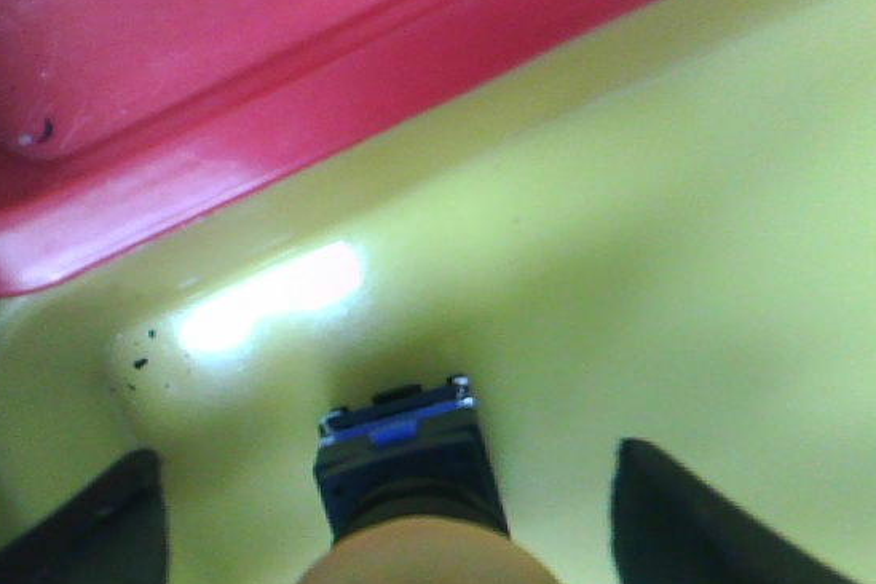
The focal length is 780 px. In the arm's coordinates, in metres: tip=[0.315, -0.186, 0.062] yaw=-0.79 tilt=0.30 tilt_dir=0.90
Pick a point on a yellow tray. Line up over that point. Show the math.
Yellow tray: pixel (640, 233)
Where the gripper would land: (406, 506)
Gap right in the picture ~ 0.048 m
Gap up in the picture ~ 0.040 m
Picture right, in the arm's axes = (cos(yaw), sin(yaw)) = (cos(-0.79), sin(-0.79)) = (0.704, -0.710)
Picture up, in the arm's axes = (-sin(yaw), cos(yaw)) = (0.710, 0.704)
Move = gap right * picture right + gap up * picture up = 0.048 * (0.704, -0.710) + 0.040 * (0.710, 0.704) = (0.062, -0.006) m
Goal = tip + move = (0.315, -0.186) + (0.062, -0.006) = (0.377, -0.192) m
Length of the move = sqrt(0.062**2 + (-0.006)**2) = 0.062 m
Lined up before moving (within 0.02 m)? 0.062 >= 0.02, so no
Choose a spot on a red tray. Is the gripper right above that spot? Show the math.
Red tray: pixel (94, 85)
Where the gripper would land: (406, 506)
Gap right in the picture ~ -0.063 m
Gap up in the picture ~ 0.073 m
Picture right, in the arm's axes = (cos(yaw), sin(yaw)) = (cos(-0.79), sin(-0.79)) = (0.704, -0.710)
Picture up, in the arm's axes = (-sin(yaw), cos(yaw)) = (0.710, 0.704)
Move = gap right * picture right + gap up * picture up = -0.063 * (0.704, -0.710) + 0.073 * (0.710, 0.704) = (0.007, 0.096) m
Goal = tip + move = (0.315, -0.186) + (0.007, 0.096) = (0.322, -0.090) m
Length of the move = sqrt(0.007**2 + 0.096**2) = 0.096 m
Lined up (within 0.02 m)? 0.096 >= 0.02, so no
